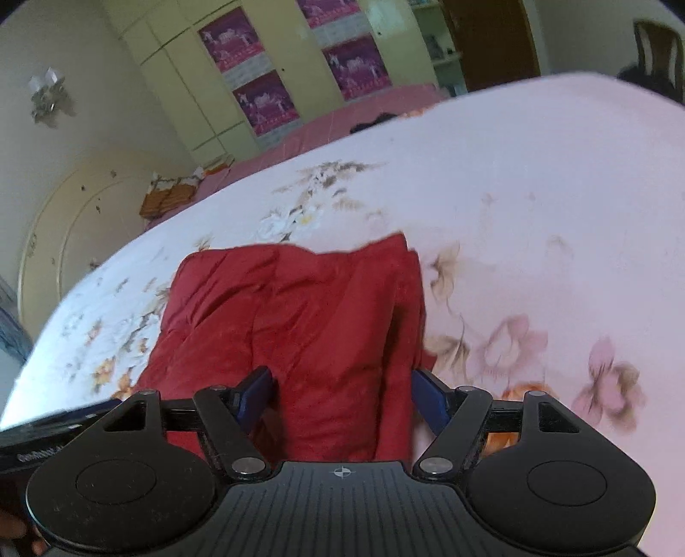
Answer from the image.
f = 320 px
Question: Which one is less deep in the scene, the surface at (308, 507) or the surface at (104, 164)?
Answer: The surface at (308, 507) is closer to the camera.

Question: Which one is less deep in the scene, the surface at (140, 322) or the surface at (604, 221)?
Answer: The surface at (604, 221) is closer to the camera.

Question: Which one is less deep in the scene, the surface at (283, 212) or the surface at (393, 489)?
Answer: The surface at (393, 489) is closer to the camera.

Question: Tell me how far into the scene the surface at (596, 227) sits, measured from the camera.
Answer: Approximately 24.9 centimetres.

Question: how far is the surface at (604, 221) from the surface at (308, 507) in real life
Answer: Looks like 36.3 centimetres.

